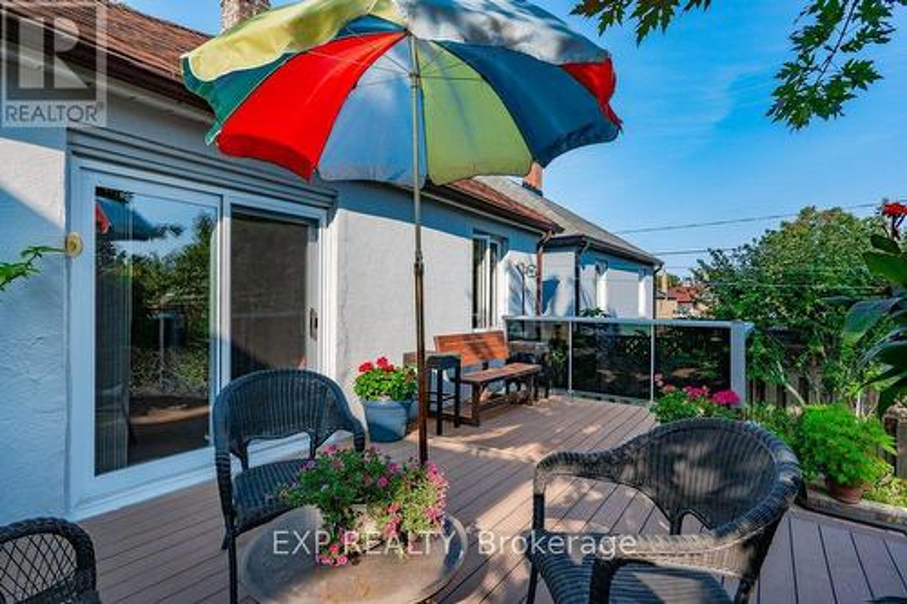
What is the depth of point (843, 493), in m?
3.198
